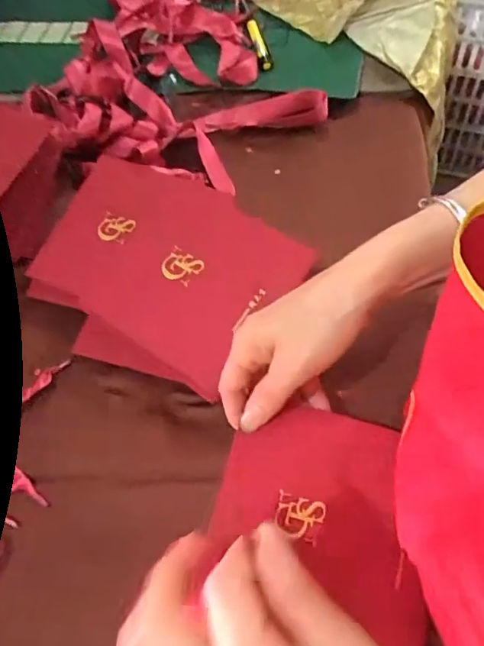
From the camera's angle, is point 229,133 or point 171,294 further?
point 229,133

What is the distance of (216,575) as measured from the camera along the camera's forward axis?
0.184 meters

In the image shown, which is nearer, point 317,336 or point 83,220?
point 317,336

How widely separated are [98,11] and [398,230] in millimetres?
763

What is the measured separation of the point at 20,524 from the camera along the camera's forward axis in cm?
34.8

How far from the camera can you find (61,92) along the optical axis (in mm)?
543

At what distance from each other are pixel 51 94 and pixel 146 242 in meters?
0.263

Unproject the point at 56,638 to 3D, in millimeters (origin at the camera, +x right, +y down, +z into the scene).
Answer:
(-122, 208, 318)

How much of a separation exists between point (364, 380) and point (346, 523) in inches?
4.16

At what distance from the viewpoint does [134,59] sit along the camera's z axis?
1.761 feet

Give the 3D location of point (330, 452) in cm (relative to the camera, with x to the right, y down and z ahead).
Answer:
(5.7, 8.3, 31.1)

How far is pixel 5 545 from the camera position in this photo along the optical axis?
0.343m

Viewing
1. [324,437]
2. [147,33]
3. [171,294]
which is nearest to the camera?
[324,437]

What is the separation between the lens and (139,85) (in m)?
0.473

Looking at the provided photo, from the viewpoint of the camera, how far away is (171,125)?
1.549 ft

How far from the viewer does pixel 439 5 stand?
53.0 cm

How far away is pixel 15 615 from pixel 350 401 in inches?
10.82

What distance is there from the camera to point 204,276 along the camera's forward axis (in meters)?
0.384

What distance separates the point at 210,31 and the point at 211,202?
0.247 meters

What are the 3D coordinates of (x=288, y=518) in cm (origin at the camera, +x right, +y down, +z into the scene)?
(2.9, 12.0, 29.8)

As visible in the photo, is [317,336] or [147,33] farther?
[147,33]

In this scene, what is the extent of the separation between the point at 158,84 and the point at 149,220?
0.645 feet

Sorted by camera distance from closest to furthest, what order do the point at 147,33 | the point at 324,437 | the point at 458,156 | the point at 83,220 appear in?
the point at 324,437
the point at 83,220
the point at 147,33
the point at 458,156
